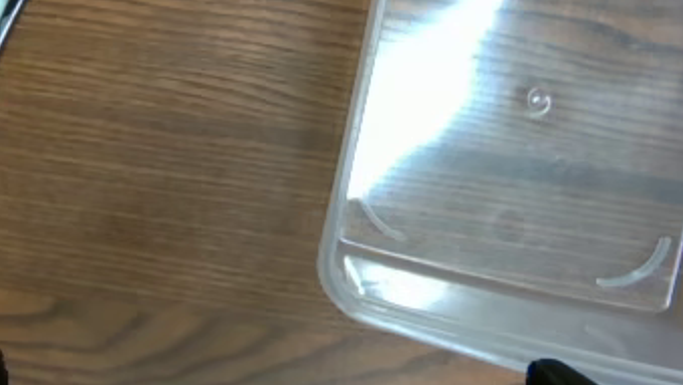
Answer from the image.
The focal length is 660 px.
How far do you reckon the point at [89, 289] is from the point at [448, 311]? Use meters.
0.162
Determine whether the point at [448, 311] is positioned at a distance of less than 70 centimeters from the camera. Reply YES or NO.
YES
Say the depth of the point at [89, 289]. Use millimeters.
291
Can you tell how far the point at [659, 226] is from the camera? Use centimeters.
31.7
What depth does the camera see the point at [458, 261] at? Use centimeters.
30.8
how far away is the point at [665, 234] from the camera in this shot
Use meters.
0.318
